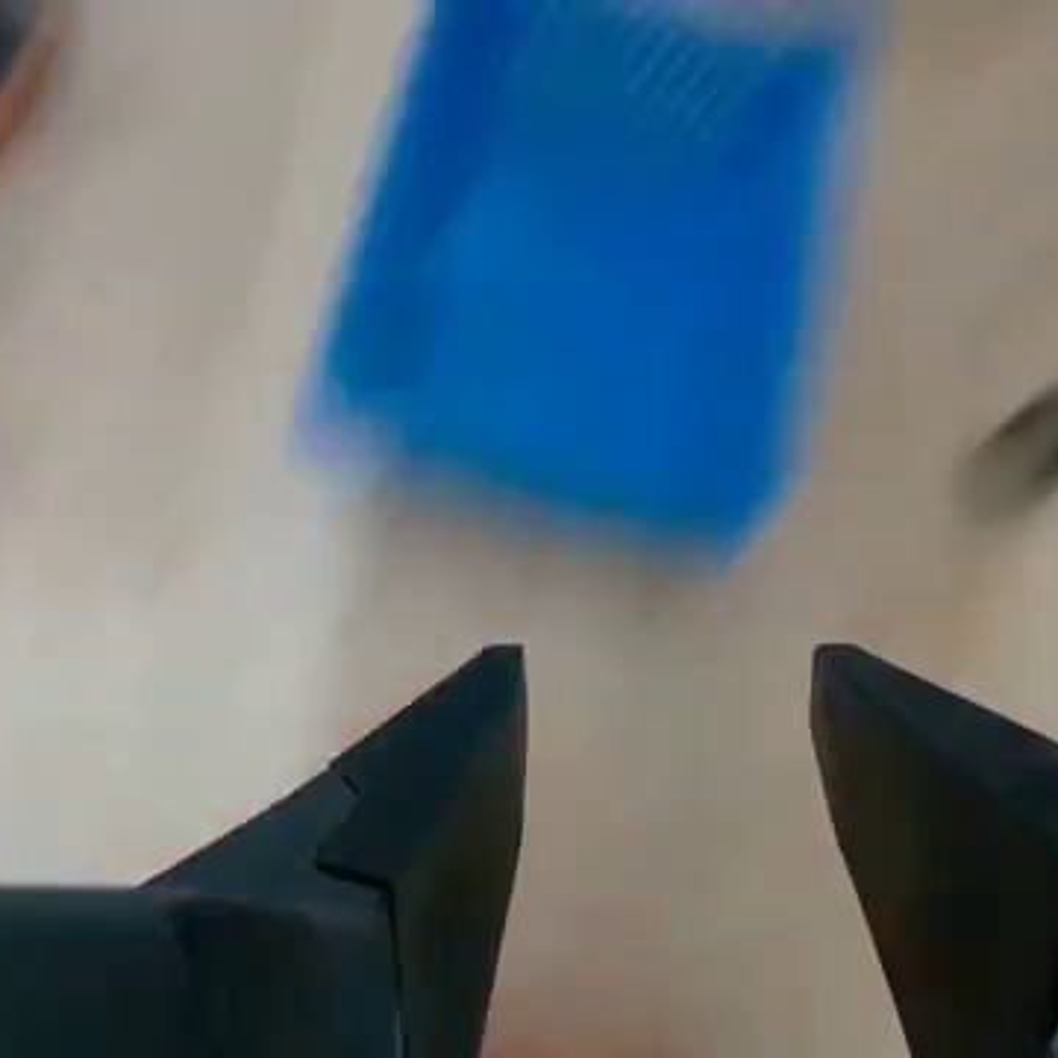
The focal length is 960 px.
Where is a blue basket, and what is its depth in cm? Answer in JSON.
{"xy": [565, 357], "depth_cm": 29.0}
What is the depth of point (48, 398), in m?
0.264
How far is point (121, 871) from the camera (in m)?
0.243
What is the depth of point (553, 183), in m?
0.302
